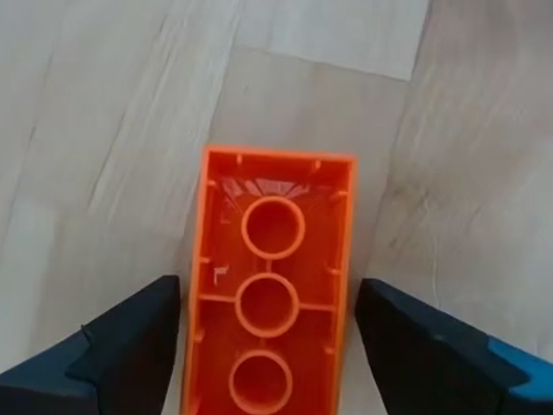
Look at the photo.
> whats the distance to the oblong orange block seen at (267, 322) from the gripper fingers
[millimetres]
16 millimetres.
